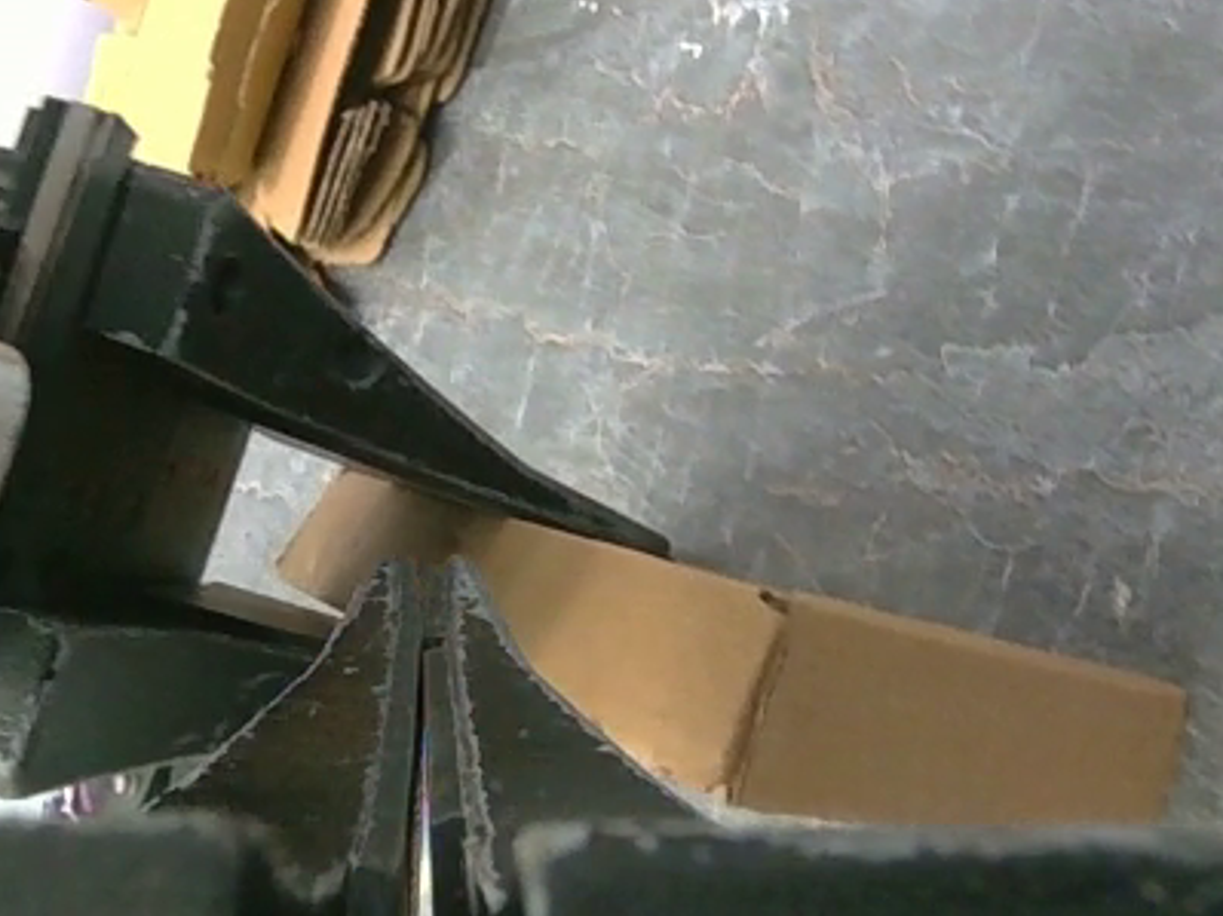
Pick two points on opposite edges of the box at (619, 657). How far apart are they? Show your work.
Actual size ≈ 15.2 cm
Endpoints: (284, 571), (1165, 799)
Apparent size = sqrt((1165 - 284)^2 + (799 - 571)^2) = 910 px
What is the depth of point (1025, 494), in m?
0.225
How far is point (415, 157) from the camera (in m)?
0.459
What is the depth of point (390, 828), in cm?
7.6
